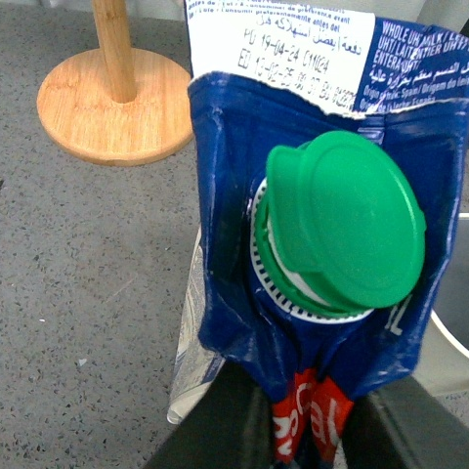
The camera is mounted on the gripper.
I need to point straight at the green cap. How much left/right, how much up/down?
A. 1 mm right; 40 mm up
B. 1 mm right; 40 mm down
A
